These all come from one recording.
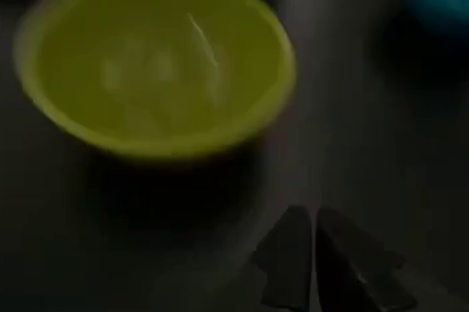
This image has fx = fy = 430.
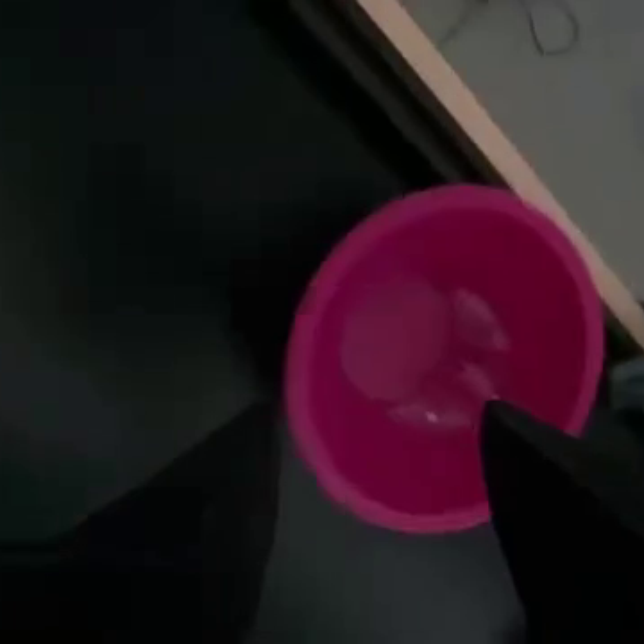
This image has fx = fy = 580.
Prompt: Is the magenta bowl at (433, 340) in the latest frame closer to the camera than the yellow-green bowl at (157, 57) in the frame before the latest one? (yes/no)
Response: yes

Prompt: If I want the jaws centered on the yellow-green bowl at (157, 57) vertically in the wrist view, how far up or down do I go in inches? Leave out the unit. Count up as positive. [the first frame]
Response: +0.2

